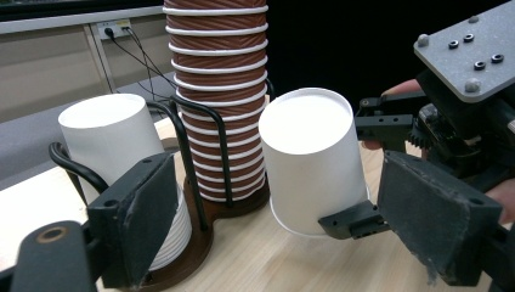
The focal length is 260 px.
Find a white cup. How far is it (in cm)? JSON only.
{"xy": [312, 162], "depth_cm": 14.7}
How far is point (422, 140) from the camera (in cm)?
18.1
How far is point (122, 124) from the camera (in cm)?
16.3
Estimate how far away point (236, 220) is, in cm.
28.1
